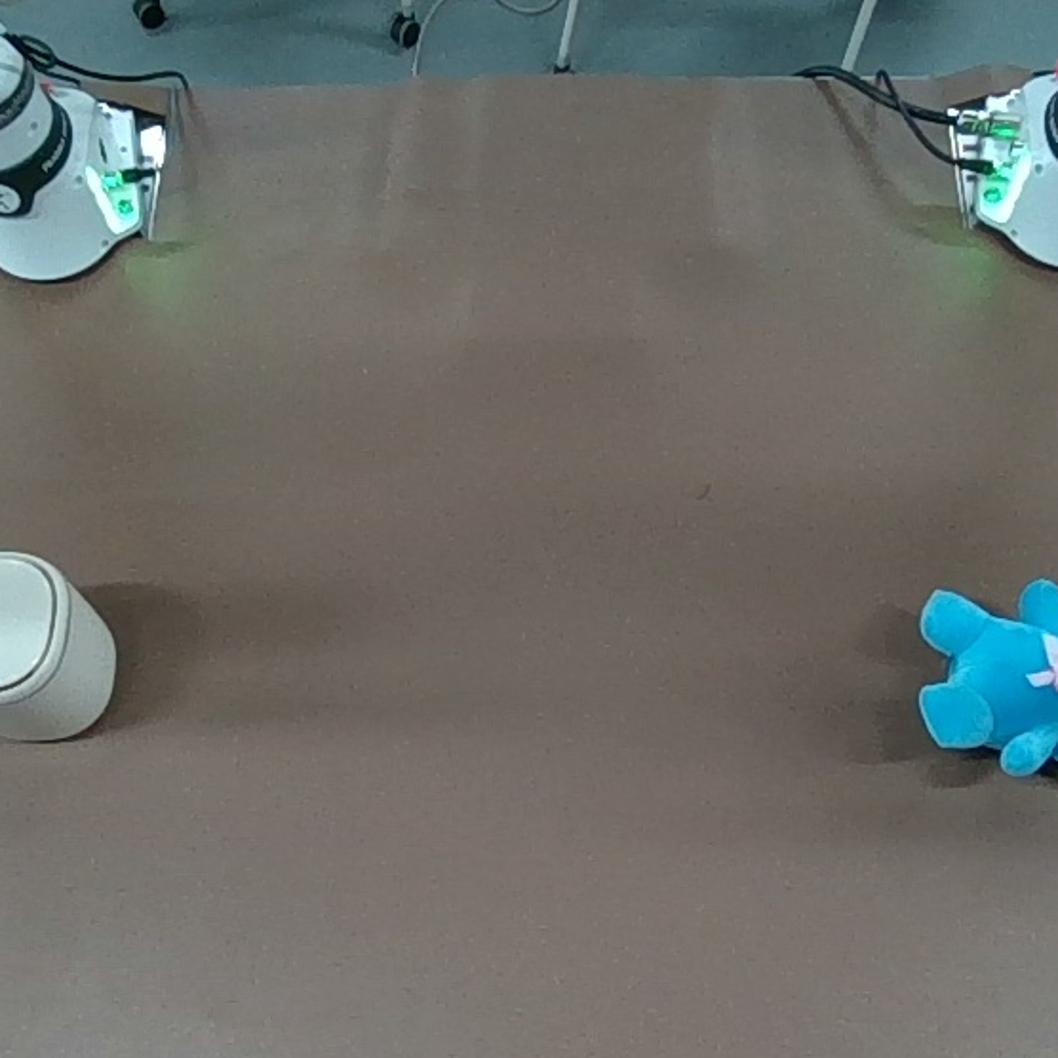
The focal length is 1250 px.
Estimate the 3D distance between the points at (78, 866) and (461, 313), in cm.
63.9
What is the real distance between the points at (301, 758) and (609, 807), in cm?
27.6
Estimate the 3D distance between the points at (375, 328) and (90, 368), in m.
0.29
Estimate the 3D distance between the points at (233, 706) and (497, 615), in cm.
25.3
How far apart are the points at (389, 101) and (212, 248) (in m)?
0.26
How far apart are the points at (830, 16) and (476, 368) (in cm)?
167.0
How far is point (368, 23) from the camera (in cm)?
246.4
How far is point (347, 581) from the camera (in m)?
1.17
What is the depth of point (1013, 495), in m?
1.18
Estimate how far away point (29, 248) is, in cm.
125.0
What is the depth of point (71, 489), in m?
1.21
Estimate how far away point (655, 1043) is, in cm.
101.6
